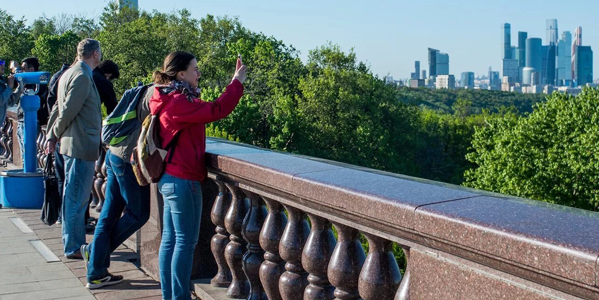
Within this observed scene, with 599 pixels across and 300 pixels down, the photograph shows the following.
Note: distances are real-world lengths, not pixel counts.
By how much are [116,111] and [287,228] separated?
6.68 ft

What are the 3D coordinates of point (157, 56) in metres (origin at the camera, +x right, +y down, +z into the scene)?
(-11.44, -7.59, 59.85)

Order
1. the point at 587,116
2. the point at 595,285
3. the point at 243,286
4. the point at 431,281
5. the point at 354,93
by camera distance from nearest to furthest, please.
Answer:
the point at 595,285 < the point at 431,281 < the point at 243,286 < the point at 587,116 < the point at 354,93

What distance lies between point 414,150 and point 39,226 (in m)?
68.2

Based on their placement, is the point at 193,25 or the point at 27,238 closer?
the point at 27,238

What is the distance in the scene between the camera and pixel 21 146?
9.40 m

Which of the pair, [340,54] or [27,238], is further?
[340,54]

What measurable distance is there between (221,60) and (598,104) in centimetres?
3376

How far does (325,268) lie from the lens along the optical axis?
3.23 metres

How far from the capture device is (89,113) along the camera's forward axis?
595 cm

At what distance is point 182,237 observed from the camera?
4.25 metres

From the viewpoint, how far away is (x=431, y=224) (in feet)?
7.75

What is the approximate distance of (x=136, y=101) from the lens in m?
4.98

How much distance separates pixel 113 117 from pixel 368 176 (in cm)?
238

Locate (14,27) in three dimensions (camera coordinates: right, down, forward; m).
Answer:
(-20.26, -8.71, 53.07)

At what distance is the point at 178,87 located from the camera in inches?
165

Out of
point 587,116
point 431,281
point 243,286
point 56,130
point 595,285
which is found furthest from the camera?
point 587,116

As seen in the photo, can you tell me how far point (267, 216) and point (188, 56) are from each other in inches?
45.3

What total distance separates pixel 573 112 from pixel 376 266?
140 ft

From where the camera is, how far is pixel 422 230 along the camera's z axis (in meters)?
2.41

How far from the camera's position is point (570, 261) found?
1.83 m

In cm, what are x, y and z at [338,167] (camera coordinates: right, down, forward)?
(19, 9, 364)

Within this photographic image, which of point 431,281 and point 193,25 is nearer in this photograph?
point 431,281
